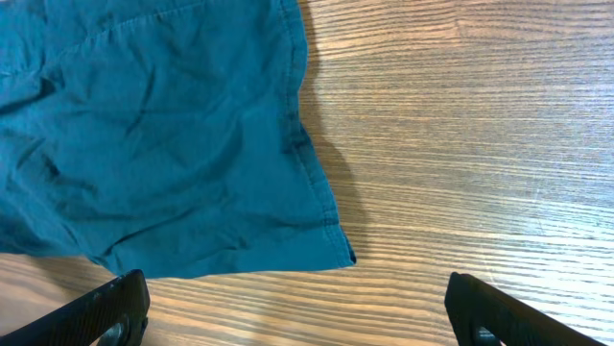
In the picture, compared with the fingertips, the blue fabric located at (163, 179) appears higher.
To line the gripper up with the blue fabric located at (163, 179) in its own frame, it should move 0.124 metres left and 0.047 metres down.
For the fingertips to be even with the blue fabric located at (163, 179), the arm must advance 0.172 metres.
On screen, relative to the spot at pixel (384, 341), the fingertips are higher.
